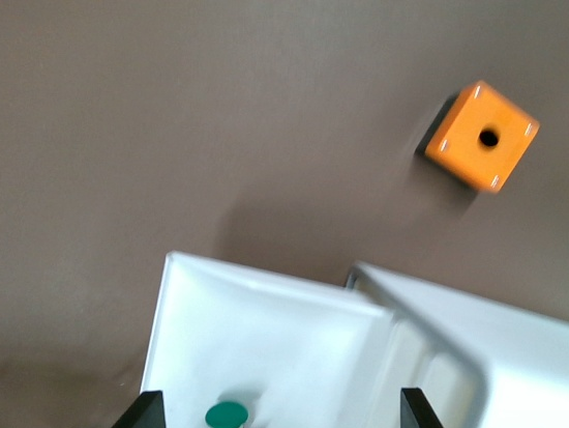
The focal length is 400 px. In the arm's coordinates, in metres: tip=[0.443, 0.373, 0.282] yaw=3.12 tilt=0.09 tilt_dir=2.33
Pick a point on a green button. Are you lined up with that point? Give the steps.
Green button: at (225, 417)
Where the gripper would land: (278, 257)
Offset right in the image ≈ -0.051 m
Offset up in the image ≈ -0.122 m
Image right, in the arm's axes = (cos(yaw), sin(yaw)) = (cos(3.12), sin(3.12)) = (-1.000, 0.022)
Image up, in the arm's axes = (-sin(yaw), cos(yaw)) = (-0.022, -1.000)
Move = offset right × image right + offset up × image up = -0.051 × (-1.000, 0.022) + (-0.122) × (-0.022, -1.000) = (0.054, 0.121) m
New position = tip + move = (0.443, 0.373) + (0.054, 0.121) = (0.497, 0.494) m
Length of the move = √(0.054² + 0.121²) = 0.133 m
Lined up (within 0.02 m)? 0.133 ≥ 0.02, so no
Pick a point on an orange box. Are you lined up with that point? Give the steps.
Orange box: at (484, 134)
Where the gripper would land: (278, 257)
Offset right in the image ≈ 0.203 m
Offset up in the image ≈ 0.127 m
Image right, in the arm's axes = (cos(yaw), sin(yaw)) = (cos(3.12), sin(3.12)) = (-1.000, 0.022)
Image up, in the arm's axes = (-sin(yaw), cos(yaw)) = (-0.022, -1.000)
Move = offset right × image right + offset up × image up = 0.203 × (-1.000, 0.022) + 0.127 × (-0.022, -1.000) = (-0.206, -0.123) m
New position = tip + move = (0.443, 0.373) + (-0.206, -0.123) = (0.237, 0.250) m
Length of the move = √((-0.206)² + (-0.123)²) = 0.240 m
Lined up (within 0.02 m)? 0.240 ≥ 0.02, so no
